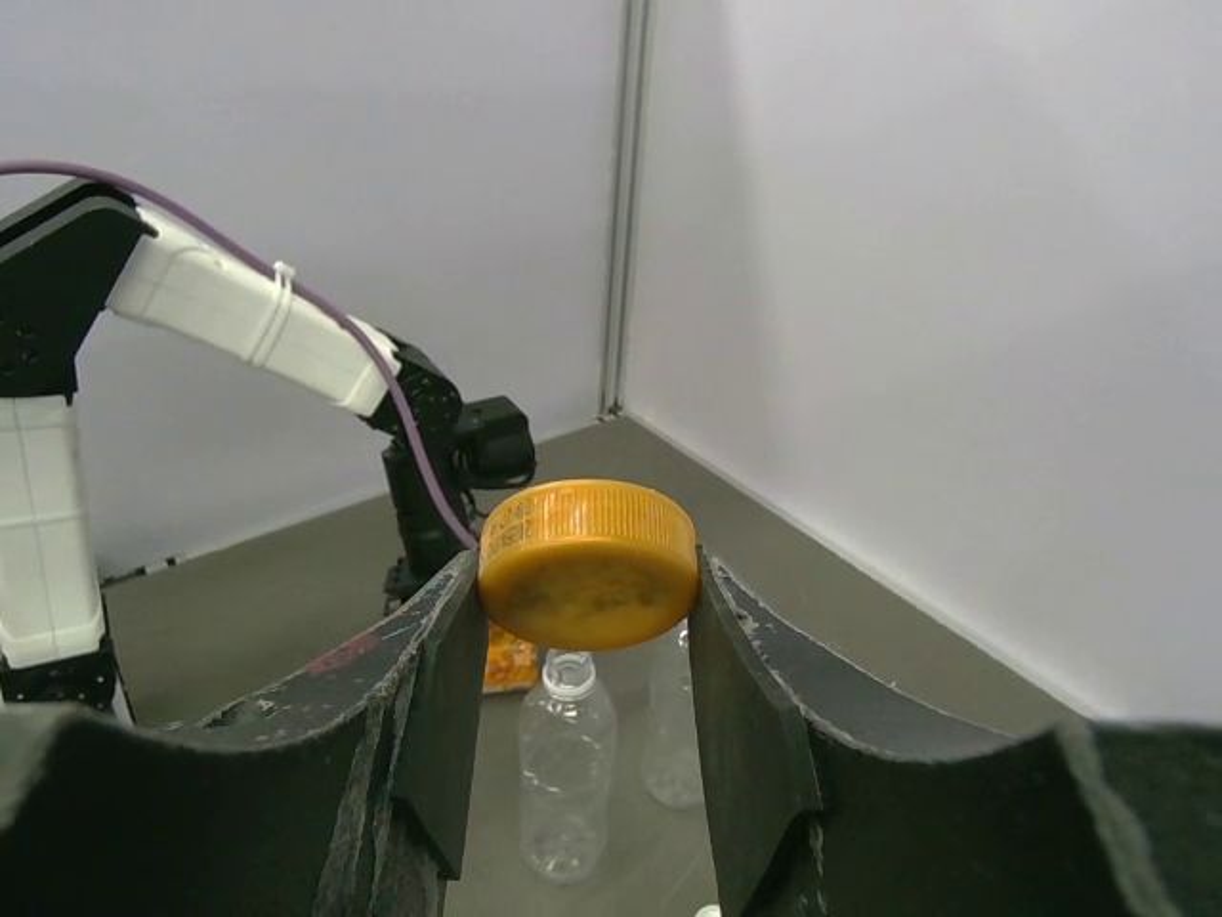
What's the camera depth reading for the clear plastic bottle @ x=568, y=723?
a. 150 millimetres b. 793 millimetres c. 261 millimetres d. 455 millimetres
d
